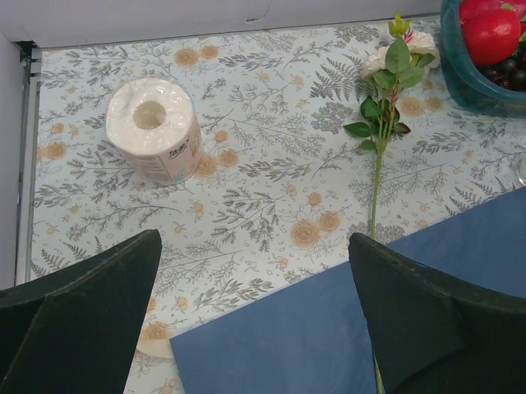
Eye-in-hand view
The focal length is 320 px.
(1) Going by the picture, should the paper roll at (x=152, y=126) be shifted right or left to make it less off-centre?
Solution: right
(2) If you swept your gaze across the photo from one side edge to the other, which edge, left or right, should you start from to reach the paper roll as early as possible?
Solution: left
